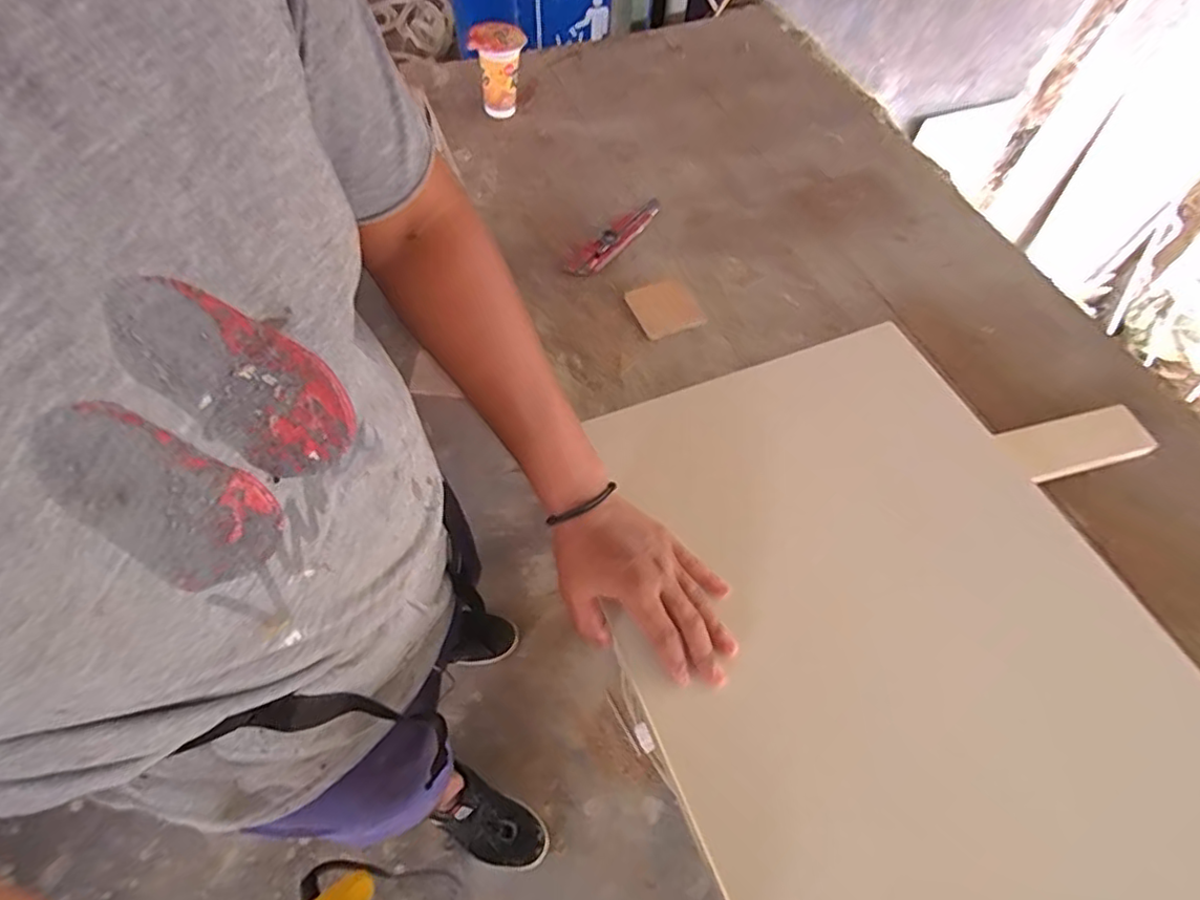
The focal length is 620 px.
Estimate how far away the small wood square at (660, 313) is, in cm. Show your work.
Edge pixels: (635, 318), (695, 297)
Physical span: about 7.1 cm
Span in the image = sqrt((695 - 635)^2 + (318 - 297)^2) = 64 px
Depth = focal length * physical span / span in the image = 620 * 7.1 / 64 = 68.8 cm
